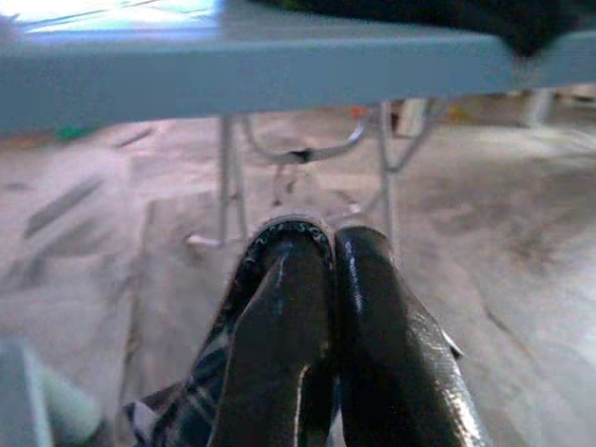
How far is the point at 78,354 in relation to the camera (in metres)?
0.854

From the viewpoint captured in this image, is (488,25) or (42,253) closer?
(488,25)

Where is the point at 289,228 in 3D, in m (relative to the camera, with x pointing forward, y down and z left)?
(0.085, 0.001, 0.002)

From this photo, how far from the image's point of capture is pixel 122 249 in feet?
3.621

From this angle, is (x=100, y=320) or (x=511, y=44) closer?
(x=511, y=44)

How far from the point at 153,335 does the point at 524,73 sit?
0.871 m

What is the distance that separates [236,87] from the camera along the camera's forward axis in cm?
22.9

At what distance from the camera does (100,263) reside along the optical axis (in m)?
1.059

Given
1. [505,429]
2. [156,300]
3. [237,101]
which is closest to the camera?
[237,101]

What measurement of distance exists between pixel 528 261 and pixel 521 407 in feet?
1.533

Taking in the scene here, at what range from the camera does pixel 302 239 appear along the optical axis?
8.3 cm

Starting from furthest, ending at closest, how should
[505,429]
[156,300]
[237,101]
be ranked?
1. [156,300]
2. [505,429]
3. [237,101]

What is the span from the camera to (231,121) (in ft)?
2.239

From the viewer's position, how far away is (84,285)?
0.998 m

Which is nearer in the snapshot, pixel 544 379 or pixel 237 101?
pixel 237 101

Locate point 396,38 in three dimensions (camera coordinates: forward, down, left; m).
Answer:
(0.249, -0.121, -0.065)

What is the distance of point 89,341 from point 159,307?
0.535 ft

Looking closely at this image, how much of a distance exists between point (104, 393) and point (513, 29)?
908 millimetres

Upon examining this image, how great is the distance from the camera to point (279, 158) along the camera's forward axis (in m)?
0.808

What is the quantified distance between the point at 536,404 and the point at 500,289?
30.5 cm

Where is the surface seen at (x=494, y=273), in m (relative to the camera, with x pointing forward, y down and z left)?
(1.058, 0.141, -0.548)

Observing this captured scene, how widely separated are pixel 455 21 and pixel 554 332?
3.019 ft

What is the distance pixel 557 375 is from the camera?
2.755 feet
